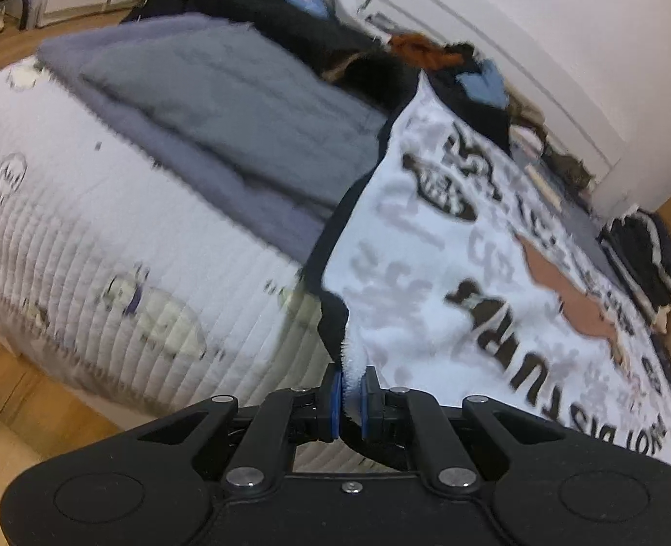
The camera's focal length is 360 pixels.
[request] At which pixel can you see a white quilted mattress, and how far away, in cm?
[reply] column 52, row 237, 17 centimeters
